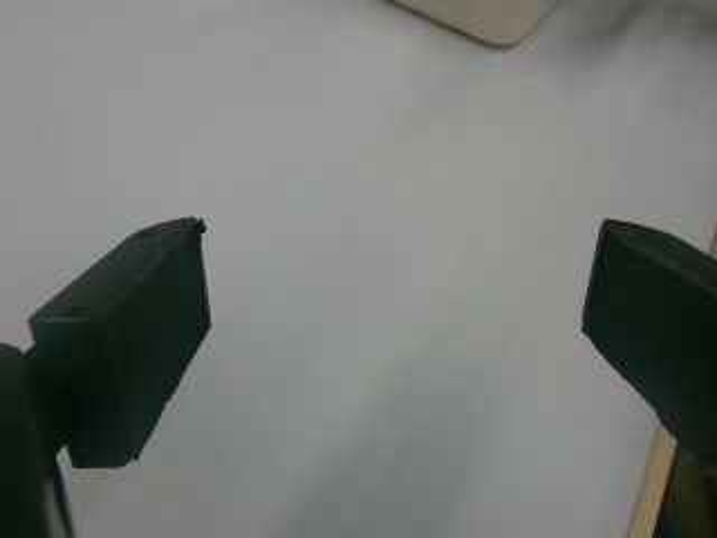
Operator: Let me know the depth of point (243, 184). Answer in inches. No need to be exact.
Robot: around 10 in
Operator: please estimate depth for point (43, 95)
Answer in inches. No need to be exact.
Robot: around 11 in
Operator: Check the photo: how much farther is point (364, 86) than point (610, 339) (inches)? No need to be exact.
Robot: around 9 in
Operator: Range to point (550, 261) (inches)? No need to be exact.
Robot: around 9 in
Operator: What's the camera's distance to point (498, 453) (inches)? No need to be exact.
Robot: around 7 in
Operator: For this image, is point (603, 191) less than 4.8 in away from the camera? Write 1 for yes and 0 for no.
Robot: 0
